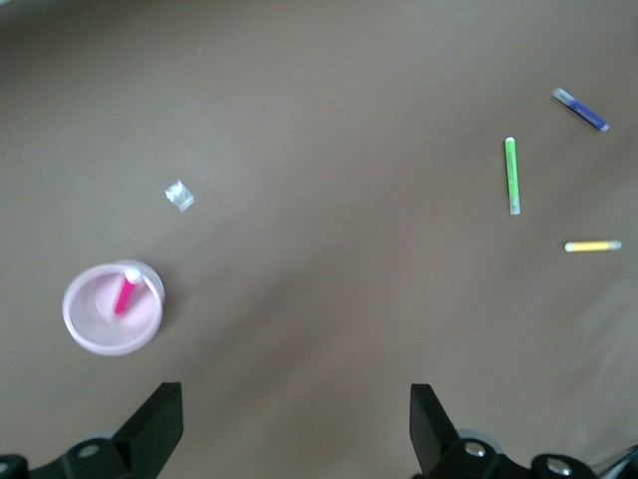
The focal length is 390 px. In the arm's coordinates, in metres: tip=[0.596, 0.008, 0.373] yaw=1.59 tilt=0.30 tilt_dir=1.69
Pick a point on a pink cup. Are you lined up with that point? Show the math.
Pink cup: at (83, 337)
Going straight down, the gripper lands at: (233, 275)
Offset right in the picture ≈ -0.158 m
Offset up in the picture ≈ -0.040 m
Picture right, in the arm's axes = (cos(yaw), sin(yaw)) = (cos(1.59), sin(1.59)) = (-0.019, 1.000)
Picture up, in the arm's axes = (-sin(yaw), cos(yaw)) = (-1.000, -0.019)
Move = offset right × picture right + offset up × picture up = -0.158 × (-0.019, 1.000) + (-0.040) × (-1.000, -0.019) = (0.043, -0.157) m
Target = tip + move = (0.596, 0.008) + (0.043, -0.157) = (0.639, -0.149) m
Distance to move = √(0.043² + (-0.157)²) = 0.163 m
Lined up (within 0.02 m)? 0.163 ≥ 0.02, so no
